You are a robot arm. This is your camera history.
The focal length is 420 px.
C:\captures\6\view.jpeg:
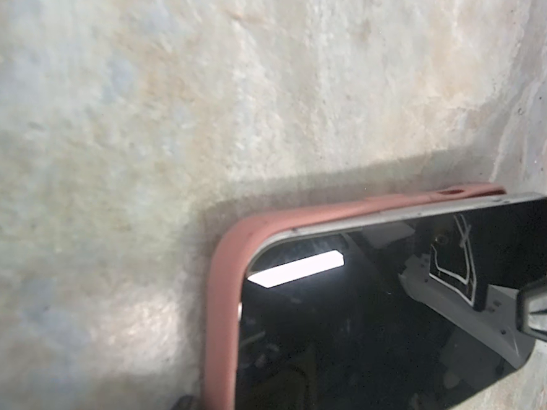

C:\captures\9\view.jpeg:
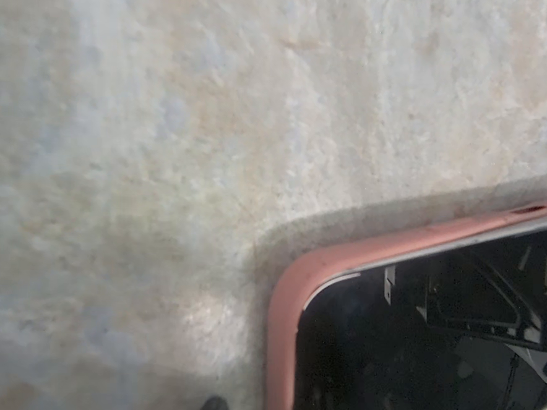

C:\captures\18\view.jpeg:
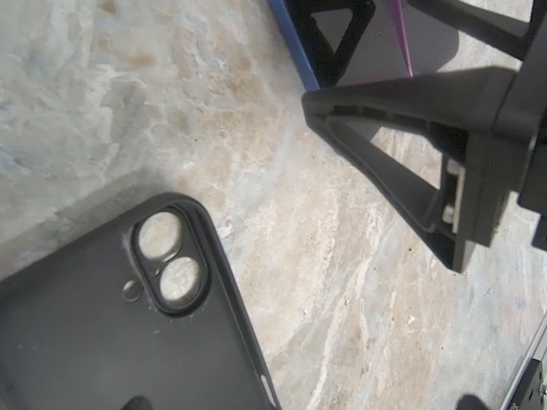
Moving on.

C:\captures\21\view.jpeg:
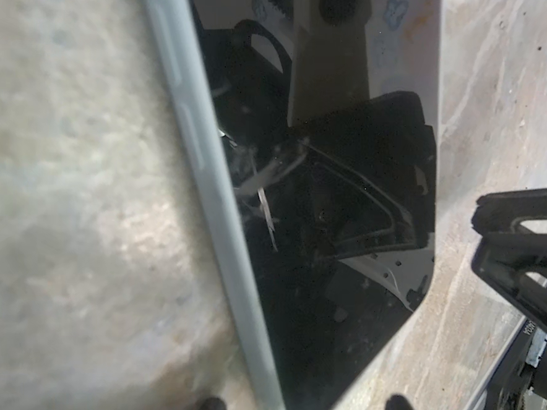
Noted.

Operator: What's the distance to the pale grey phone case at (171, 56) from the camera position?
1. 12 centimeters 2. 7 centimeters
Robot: 2
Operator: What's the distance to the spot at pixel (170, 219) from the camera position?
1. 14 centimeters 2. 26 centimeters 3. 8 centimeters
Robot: 3
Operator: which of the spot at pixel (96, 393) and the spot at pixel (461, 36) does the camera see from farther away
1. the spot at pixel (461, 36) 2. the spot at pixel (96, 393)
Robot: 1
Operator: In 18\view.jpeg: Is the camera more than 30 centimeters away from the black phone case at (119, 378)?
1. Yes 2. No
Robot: 2
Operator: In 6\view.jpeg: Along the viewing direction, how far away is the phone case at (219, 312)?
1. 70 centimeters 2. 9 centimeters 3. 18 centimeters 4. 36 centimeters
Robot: 2
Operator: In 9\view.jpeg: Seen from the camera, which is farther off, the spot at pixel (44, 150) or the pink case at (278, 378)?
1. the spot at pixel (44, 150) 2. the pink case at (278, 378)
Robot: 2
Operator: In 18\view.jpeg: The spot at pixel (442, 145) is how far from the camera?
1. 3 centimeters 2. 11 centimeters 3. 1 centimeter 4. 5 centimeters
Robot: 2
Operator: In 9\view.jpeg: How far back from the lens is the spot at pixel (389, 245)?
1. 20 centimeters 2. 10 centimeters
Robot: 2
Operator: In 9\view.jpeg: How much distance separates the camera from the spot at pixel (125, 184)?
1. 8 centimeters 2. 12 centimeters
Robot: 1
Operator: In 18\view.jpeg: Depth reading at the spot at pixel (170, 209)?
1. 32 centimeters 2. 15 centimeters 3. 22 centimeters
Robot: 2
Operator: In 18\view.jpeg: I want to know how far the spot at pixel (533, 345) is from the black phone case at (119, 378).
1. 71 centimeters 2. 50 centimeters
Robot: 2
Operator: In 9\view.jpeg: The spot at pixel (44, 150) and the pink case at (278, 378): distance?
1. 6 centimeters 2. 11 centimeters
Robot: 1
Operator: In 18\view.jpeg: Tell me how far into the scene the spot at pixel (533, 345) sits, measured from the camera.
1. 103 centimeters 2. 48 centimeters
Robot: 2
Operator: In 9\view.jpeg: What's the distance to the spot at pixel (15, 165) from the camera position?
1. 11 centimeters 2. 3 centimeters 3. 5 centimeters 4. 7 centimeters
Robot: 4
